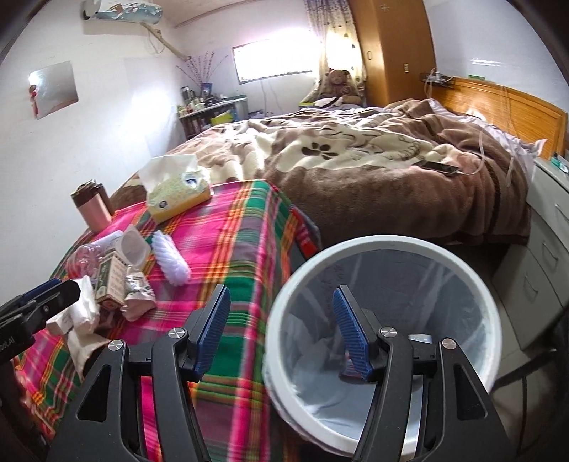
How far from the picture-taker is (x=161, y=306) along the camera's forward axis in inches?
8.88

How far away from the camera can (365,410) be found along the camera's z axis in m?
0.157

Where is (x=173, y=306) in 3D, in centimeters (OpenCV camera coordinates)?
(-12.4, 8.2, 22.5)

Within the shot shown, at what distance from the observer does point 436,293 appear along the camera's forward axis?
0.726 ft

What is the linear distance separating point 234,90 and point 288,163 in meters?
2.268

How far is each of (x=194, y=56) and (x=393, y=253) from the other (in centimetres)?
301.1

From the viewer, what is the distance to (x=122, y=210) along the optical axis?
493 mm

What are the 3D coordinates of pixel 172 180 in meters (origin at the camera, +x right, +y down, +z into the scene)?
(-0.215, -0.113, 0.395)

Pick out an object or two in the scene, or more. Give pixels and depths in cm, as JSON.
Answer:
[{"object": "tablecloth", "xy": [231, 249], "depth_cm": 28.6}]

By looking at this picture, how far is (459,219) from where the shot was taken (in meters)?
0.453

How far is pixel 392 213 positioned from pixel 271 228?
0.312 meters

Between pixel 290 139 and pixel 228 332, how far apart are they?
2.429ft

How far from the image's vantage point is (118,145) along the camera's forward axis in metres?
1.287

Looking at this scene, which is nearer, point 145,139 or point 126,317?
point 126,317

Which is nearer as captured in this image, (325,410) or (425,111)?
(325,410)

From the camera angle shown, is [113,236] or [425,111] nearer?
[113,236]

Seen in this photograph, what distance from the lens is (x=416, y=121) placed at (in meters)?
0.838

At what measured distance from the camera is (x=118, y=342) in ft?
0.198
